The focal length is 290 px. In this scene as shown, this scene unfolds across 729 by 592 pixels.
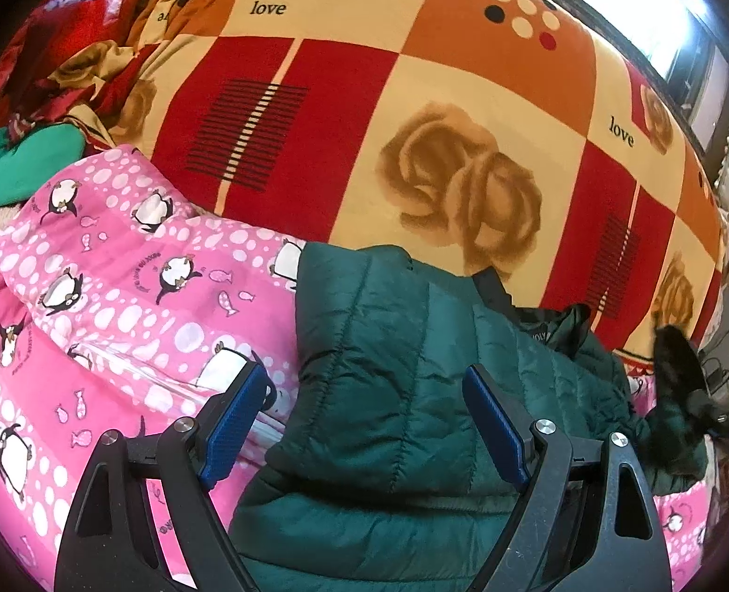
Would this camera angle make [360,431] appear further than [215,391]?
No

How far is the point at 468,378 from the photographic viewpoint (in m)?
0.106

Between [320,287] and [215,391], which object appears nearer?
[215,391]

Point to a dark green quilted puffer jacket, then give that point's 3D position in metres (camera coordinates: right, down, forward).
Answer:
[392, 363], at (0.015, 0.038, 0.158)

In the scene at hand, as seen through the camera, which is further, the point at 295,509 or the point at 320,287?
the point at 320,287

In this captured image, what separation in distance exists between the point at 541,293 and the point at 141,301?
411mm

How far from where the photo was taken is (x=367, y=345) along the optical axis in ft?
0.524

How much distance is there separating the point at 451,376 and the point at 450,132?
249 millimetres

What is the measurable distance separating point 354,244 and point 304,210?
64 millimetres

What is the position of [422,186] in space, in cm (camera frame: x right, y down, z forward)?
(6.0, -11.3, 28.1)

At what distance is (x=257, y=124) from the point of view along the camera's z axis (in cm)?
27.1

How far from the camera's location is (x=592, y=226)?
28.3cm

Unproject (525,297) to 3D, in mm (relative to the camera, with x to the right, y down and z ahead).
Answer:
(192, 2, 309)

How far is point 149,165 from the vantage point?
0.817ft

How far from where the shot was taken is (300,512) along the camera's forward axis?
0.355ft

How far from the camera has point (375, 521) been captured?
113 millimetres

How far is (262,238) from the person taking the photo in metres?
0.263

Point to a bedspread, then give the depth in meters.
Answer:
[415, 129], 0.268 meters

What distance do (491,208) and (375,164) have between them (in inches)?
5.26

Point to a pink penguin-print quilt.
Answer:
(111, 293)
